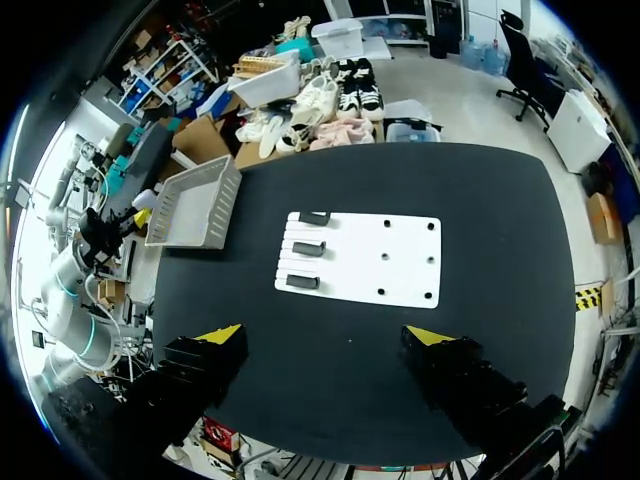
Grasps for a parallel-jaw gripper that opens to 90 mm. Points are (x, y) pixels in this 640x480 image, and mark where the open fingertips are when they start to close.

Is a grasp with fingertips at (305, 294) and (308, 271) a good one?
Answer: Yes

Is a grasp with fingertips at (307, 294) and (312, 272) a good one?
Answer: Yes

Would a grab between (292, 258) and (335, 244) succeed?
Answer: Yes

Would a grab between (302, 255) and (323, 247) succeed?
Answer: No

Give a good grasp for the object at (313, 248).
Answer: [[311, 262], [314, 240]]

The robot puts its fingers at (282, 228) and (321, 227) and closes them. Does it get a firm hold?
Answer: No

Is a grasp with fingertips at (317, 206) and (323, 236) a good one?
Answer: Yes

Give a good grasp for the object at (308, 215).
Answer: [[314, 231], [319, 211]]

